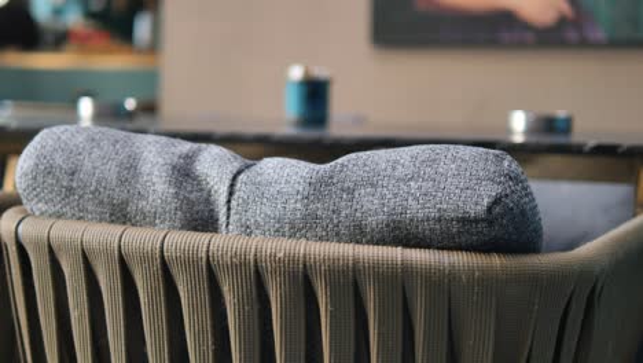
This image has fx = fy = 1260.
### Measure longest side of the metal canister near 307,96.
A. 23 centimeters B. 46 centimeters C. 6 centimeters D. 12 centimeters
D

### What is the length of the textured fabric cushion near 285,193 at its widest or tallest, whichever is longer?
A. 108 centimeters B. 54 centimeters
B

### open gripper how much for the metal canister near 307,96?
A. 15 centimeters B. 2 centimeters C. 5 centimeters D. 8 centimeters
D

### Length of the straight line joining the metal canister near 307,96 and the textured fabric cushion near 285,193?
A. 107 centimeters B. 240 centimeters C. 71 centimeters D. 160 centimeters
A

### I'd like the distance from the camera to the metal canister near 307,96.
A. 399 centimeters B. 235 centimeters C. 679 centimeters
B

